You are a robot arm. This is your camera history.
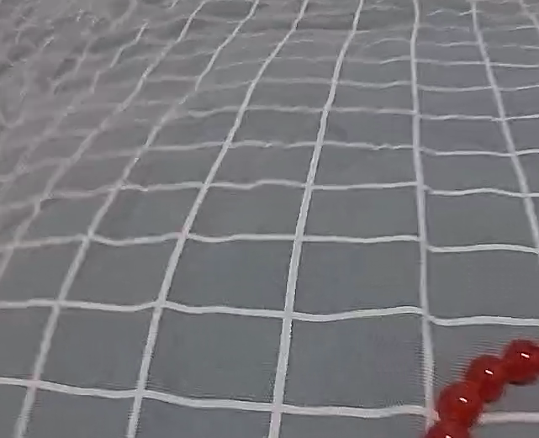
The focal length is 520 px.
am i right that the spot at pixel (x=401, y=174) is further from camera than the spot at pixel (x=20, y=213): No.
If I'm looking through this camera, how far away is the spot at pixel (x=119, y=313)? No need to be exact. 0.20 m.
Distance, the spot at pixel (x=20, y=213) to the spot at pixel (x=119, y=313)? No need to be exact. 0.12 m.
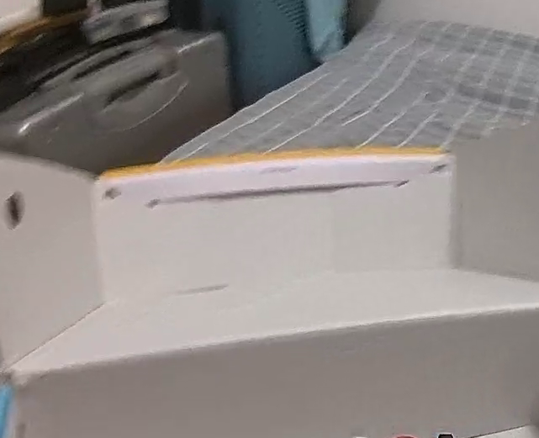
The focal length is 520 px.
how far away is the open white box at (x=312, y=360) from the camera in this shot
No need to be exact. 0.26 m.
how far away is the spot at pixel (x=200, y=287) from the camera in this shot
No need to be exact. 0.47 m.
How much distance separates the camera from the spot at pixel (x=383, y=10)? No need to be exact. 1.23 m.
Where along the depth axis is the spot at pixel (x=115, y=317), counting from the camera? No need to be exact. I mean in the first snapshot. 0.20 m.
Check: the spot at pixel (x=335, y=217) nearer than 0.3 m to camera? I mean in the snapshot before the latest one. Yes.
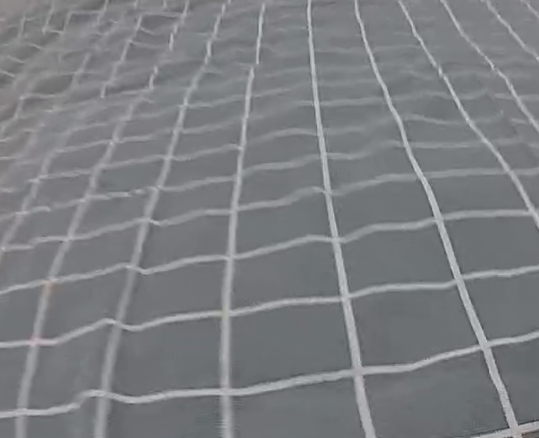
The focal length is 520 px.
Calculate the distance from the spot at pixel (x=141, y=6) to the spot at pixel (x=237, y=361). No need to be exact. 0.59 m.
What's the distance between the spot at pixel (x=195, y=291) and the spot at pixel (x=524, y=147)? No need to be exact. 0.21 m.
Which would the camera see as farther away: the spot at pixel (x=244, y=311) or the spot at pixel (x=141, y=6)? The spot at pixel (x=141, y=6).
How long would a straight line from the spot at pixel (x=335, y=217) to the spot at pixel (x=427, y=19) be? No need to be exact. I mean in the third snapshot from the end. 0.26 m.
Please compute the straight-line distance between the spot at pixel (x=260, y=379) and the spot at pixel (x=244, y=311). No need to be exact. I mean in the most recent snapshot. 0.03 m.
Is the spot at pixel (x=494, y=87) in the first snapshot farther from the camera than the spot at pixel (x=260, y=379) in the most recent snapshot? Yes.
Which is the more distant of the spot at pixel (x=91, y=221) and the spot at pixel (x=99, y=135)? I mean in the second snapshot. The spot at pixel (x=99, y=135).
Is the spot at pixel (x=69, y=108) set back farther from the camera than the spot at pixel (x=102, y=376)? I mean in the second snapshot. Yes.
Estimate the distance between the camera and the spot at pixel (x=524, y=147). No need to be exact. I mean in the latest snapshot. 0.28 m.
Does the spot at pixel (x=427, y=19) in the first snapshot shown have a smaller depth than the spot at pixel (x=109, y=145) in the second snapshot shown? Yes.
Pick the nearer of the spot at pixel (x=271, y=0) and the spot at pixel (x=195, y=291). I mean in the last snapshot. The spot at pixel (x=195, y=291).
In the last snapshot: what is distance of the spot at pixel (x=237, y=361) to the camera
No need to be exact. 0.19 m.
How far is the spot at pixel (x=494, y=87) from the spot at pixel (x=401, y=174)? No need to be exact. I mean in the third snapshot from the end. 0.11 m.
